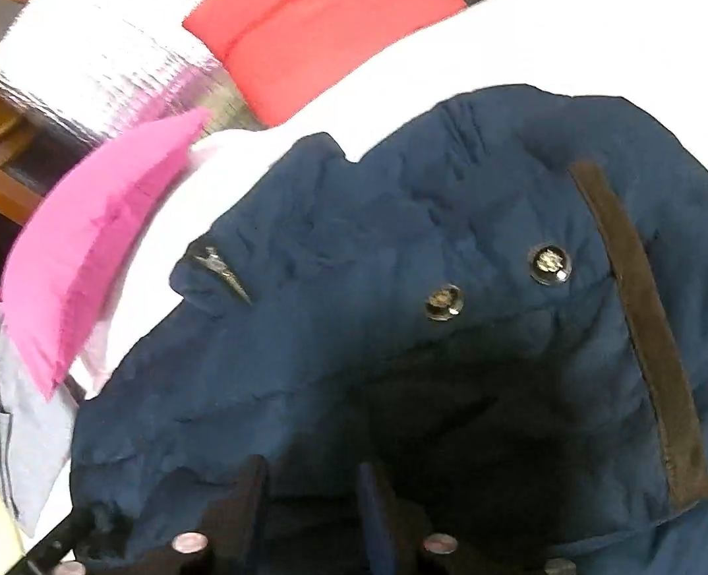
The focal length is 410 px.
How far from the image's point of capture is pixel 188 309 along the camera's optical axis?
0.327 metres

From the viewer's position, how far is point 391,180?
240 mm

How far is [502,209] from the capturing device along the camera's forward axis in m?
0.151

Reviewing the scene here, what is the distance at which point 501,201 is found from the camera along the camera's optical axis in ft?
0.500

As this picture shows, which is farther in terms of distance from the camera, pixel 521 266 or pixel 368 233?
pixel 368 233

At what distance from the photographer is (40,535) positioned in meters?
0.422

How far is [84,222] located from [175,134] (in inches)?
6.11

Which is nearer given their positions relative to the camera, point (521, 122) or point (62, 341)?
point (521, 122)

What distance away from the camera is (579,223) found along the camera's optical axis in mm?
131

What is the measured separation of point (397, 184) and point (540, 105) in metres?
0.098

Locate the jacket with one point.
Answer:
[434, 225]

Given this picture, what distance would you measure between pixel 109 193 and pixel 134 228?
0.058 m

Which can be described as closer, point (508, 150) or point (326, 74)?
point (508, 150)

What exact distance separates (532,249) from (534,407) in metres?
0.056

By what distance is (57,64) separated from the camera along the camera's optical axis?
65.2 centimetres

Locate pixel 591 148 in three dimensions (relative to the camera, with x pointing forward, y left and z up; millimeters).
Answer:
(140, -98, 61)

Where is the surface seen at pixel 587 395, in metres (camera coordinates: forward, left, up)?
(0.103, -0.070, -0.028)

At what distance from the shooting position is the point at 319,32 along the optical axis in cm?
55.5
